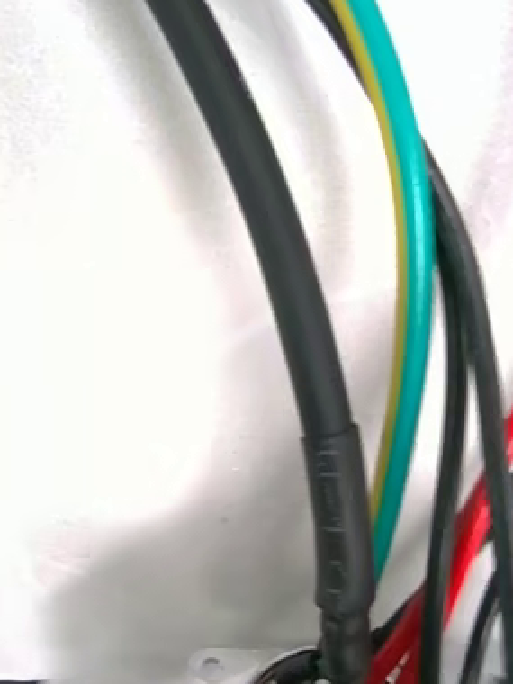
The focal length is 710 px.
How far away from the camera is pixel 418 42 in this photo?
86 millimetres

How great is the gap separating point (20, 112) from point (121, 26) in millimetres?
16

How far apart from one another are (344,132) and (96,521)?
6.3cm

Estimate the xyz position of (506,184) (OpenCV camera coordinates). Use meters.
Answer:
(0.032, -0.020, 0.090)

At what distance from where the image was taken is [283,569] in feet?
0.33

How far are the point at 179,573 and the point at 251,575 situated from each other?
1.0 centimetres

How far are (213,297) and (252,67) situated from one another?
0.094ft

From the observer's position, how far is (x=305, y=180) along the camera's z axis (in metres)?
0.09

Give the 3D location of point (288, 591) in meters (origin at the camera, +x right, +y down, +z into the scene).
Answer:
(0.005, 0.037, 0.101)

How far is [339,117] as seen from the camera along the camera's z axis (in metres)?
0.09

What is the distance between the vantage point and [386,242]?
0.305 ft

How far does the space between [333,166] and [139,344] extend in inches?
1.33

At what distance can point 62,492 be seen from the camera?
3.90 inches

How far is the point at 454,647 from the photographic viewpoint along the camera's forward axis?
0.345 feet

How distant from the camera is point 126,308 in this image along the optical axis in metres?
0.09

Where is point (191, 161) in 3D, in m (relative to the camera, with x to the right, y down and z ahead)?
(-0.008, -0.022, 0.086)

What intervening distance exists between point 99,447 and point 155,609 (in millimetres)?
27

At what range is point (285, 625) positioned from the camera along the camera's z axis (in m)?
0.10
